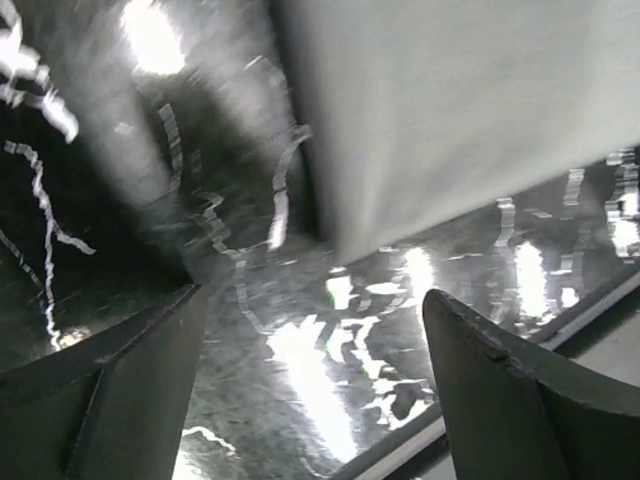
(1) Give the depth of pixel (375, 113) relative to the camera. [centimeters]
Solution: It's 16.1 cm away.
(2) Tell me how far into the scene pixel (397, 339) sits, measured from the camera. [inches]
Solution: Approximately 8.1 in.
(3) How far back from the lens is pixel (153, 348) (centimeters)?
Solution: Around 10.3 cm.
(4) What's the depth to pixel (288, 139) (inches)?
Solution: 5.9 in from the camera.
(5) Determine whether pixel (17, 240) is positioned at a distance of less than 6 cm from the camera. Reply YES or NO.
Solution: NO.
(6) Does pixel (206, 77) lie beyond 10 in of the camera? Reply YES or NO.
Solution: NO.
